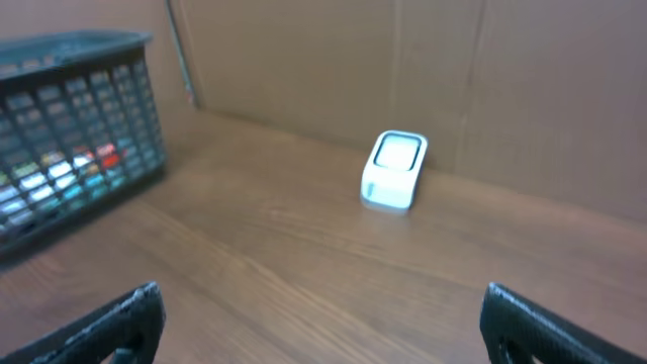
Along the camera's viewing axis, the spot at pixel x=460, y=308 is 40.4 cm out.
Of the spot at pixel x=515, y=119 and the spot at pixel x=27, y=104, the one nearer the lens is the spot at pixel x=27, y=104.
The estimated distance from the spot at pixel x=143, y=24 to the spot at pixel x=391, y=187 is 86.7 cm.
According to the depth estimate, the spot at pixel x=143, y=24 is 93.3 cm from the camera.
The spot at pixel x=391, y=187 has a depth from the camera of 55.1 cm.
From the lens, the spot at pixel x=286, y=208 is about 59.2 cm away.
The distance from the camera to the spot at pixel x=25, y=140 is 45.2 cm.
